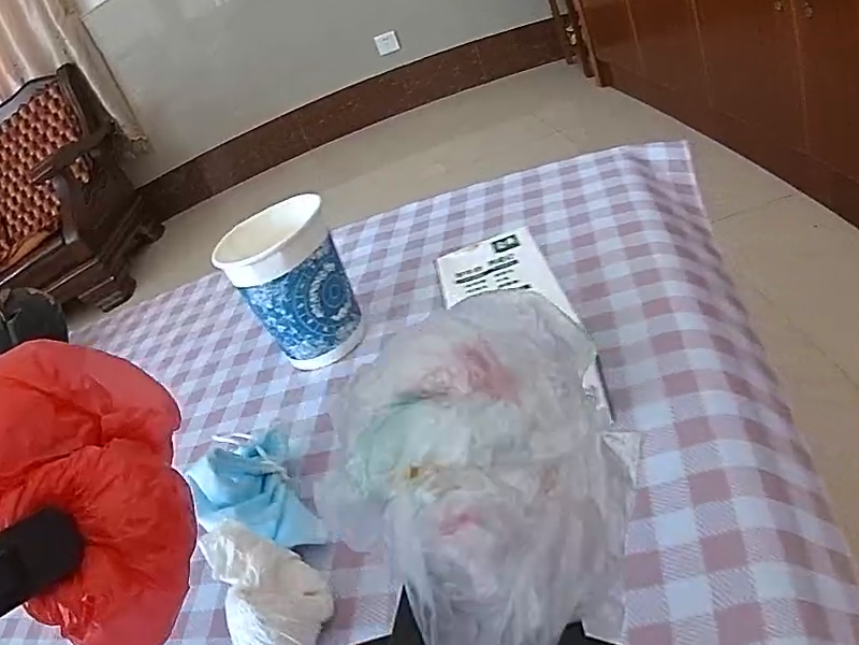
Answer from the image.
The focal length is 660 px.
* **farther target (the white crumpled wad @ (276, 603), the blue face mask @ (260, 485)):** blue face mask
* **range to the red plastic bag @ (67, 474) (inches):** 5.7
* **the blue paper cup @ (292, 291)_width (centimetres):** 5.7
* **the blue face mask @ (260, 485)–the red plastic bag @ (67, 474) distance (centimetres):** 13.6
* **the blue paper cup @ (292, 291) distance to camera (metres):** 0.334
